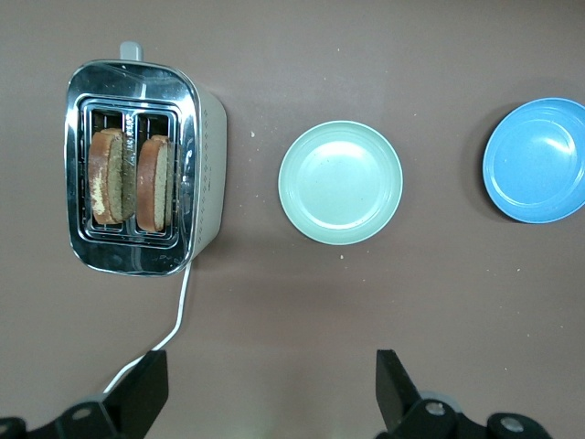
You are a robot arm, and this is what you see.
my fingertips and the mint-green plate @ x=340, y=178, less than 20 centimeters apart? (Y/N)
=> N
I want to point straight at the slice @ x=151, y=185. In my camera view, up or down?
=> up
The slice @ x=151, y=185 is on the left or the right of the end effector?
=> left
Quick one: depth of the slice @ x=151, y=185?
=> 36.9 centimeters
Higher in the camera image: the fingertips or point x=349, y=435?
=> the fingertips
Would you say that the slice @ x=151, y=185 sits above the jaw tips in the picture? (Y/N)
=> Y
